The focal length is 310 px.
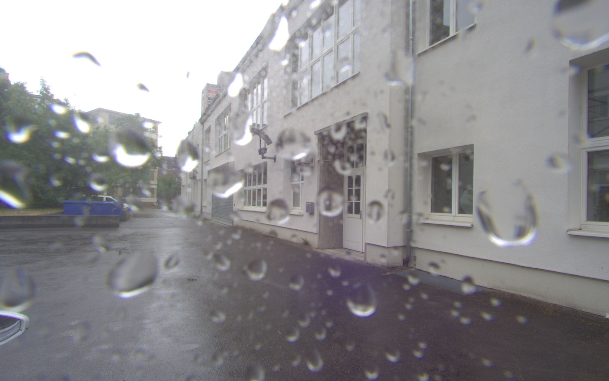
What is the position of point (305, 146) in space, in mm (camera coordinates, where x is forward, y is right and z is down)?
(10507, 19, -1618)

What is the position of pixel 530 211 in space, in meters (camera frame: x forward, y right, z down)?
(4.93, 3.57, 0.23)

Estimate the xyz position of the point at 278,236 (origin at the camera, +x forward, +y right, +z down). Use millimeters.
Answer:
(12552, -1059, 1554)

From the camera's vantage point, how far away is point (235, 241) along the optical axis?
450 inches

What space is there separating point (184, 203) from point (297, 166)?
31.4 meters

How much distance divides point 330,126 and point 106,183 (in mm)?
23698

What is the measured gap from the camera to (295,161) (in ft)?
33.1

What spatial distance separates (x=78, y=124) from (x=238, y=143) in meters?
13.4

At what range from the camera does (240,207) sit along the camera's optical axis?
59.0 ft

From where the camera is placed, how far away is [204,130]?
28372 mm

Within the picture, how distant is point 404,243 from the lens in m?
7.13

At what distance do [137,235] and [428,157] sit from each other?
1147 centimetres

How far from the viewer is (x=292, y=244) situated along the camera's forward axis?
10485 millimetres

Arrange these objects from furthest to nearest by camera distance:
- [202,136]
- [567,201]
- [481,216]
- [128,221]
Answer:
[202,136]
[128,221]
[481,216]
[567,201]

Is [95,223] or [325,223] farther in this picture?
[95,223]

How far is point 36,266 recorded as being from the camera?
6789mm

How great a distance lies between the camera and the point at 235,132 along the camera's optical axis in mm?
18814

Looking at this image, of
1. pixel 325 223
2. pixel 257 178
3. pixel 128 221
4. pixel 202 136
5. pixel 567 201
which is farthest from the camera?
pixel 202 136

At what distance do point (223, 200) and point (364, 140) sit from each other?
1423 centimetres

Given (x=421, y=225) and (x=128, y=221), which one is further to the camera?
(x=128, y=221)

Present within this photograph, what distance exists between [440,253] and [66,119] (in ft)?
83.4

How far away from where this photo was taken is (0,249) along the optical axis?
29.9ft

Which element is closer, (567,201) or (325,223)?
(567,201)
